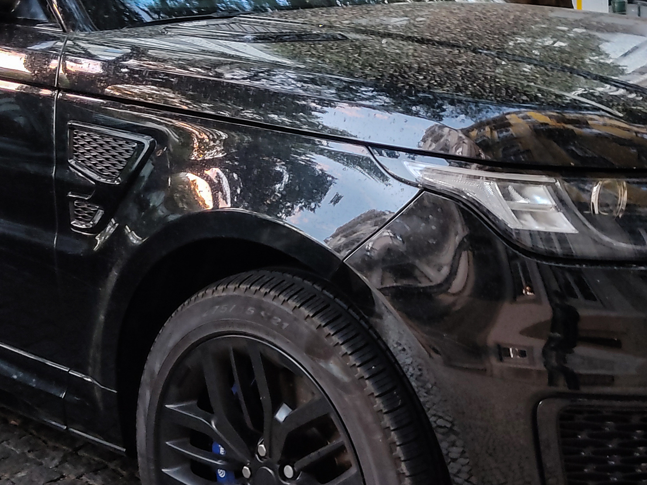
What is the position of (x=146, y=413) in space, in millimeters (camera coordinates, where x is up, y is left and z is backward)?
(-374, 388, -2700)

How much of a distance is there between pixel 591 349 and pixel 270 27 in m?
1.22

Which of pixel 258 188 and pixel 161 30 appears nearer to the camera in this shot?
pixel 258 188

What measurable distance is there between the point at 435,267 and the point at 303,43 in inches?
31.2

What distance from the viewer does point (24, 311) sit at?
3040 mm

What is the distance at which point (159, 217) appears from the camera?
2577mm

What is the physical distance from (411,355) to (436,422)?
126mm

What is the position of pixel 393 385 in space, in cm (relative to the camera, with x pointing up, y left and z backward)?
(-26, -13, -224)

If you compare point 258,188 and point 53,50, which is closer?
point 258,188

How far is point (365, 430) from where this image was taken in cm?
225

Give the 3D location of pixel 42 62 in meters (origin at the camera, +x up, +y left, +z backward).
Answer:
(0.43, 0.67, -2.88)

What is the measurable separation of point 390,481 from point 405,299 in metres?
0.34

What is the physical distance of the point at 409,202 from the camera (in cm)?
220

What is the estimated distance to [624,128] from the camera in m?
2.22

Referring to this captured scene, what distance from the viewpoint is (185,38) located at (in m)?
2.78

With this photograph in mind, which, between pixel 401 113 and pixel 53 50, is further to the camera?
pixel 53 50

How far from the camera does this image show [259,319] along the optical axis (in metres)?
2.38

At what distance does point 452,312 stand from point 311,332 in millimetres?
299

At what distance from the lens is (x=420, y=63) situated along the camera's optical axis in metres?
2.52

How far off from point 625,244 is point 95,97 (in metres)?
1.26

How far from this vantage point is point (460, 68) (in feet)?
8.13
